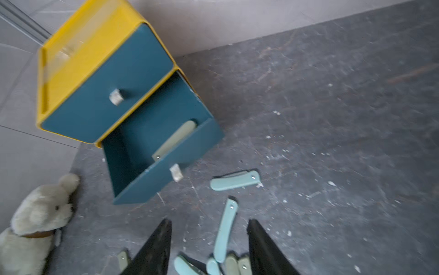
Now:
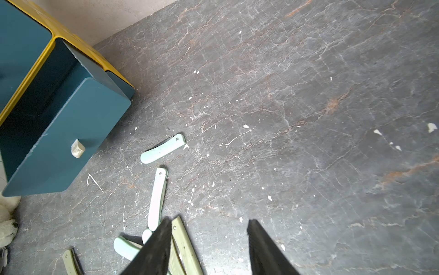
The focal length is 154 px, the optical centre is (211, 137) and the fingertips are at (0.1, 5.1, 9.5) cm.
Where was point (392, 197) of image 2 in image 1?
out of view
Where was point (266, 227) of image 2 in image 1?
out of view
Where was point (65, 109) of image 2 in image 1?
[187, 141]
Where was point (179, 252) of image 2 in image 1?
out of view
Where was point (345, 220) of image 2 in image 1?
out of view
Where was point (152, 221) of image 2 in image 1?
[218, 252]
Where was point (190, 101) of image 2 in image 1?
[267, 140]
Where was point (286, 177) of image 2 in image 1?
[379, 252]
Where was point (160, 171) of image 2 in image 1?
[232, 204]
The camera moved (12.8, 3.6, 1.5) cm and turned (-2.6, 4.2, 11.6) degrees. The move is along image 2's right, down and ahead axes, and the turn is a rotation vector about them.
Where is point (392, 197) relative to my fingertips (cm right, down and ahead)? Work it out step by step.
Match in image 1: out of view, so can't triangulate
Depth by eye: about 17.3 cm
Right of the camera: about 20.4 cm
Down from the camera: about 6.2 cm
From the fingertips = (right, down, depth) - fingertips = (20.4, 6.2, 17.3) - (0.1, 5.1, 9.5) = (20.3, 1.1, 7.8) cm
Between the fingers? no
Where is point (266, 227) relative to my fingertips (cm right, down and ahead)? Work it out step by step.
Match in image 1: out of view, so can't triangulate
Depth by eye: about 20.8 cm
Right of the camera: about 7.5 cm
Down from the camera: about 11.3 cm
From the fingertips = (right, down, depth) - fingertips = (7.5, 11.3, 20.8) - (0.1, 5.1, 9.5) = (7.4, 6.2, 11.3) cm
Between the fingers? no
